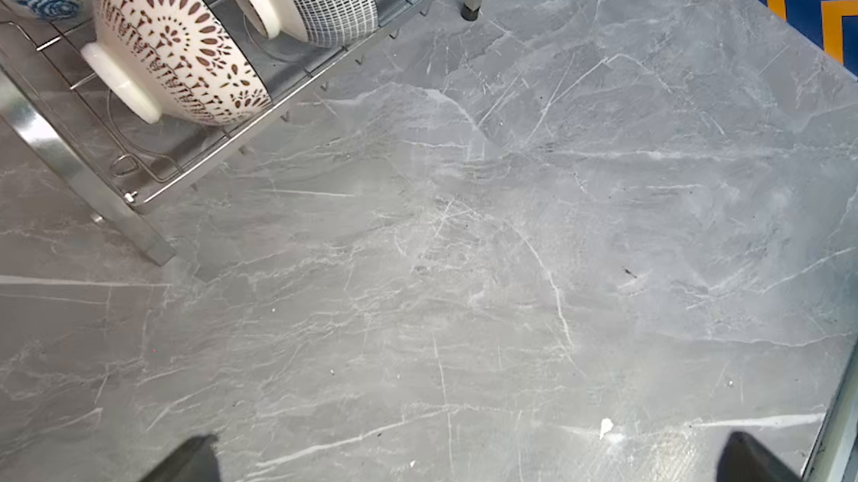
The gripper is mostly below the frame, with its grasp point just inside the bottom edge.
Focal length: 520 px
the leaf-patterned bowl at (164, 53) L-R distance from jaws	left: 155 millimeters
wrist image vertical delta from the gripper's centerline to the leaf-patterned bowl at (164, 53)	up: 21 millimeters
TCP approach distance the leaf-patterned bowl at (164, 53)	194 millimeters
